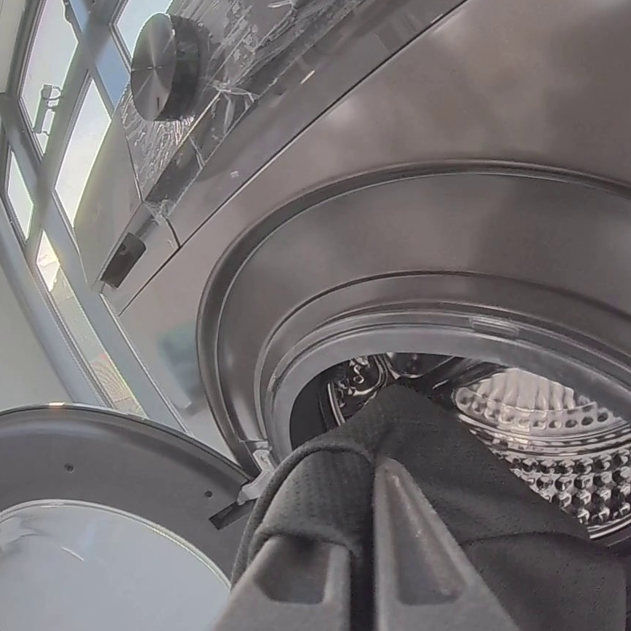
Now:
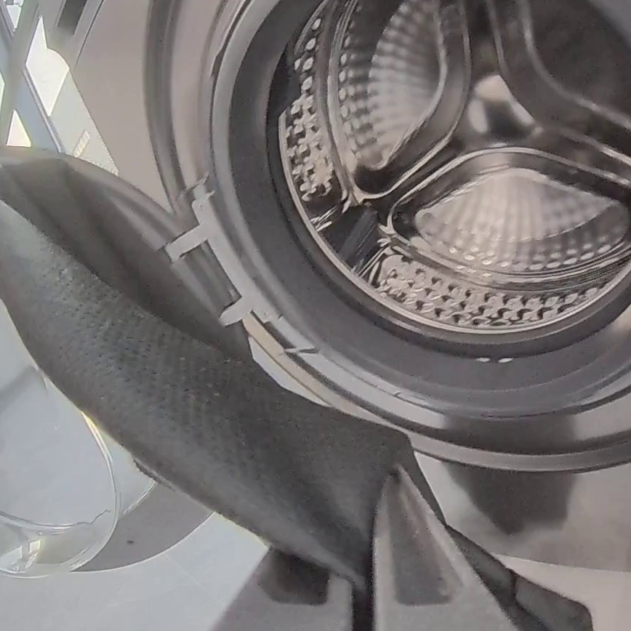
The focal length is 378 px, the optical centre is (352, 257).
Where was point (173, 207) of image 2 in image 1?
[235, 455]
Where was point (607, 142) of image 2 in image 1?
out of view
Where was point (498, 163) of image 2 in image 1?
hidden
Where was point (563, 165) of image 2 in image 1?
hidden
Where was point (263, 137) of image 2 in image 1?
[317, 406]
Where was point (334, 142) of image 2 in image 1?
hidden
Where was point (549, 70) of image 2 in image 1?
hidden
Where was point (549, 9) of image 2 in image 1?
hidden
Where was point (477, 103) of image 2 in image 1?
hidden
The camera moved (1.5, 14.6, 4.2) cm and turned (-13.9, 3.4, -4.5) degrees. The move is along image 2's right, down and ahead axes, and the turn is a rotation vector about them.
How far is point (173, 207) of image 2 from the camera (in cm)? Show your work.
Same point in image 1: (235, 455)
Lens distortion: too large to triangulate
Depth ≈ 32.9 cm
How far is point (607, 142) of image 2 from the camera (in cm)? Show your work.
Same point in image 1: out of view, so can't triangulate
Depth ≈ 37.1 cm
